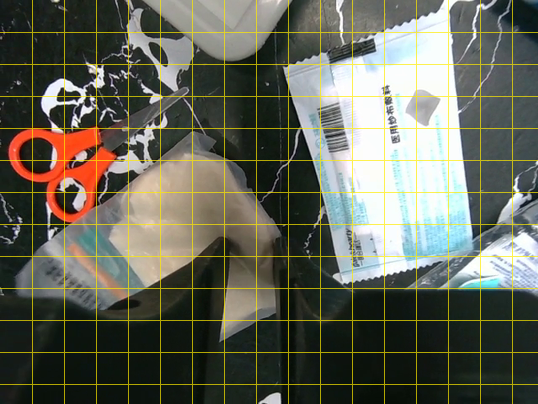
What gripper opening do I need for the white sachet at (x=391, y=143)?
0.057 m, roughly.

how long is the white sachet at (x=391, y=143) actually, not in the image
0.100 m, roughly.

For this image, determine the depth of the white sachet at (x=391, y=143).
The white sachet at (x=391, y=143) sits about 0.130 m away.

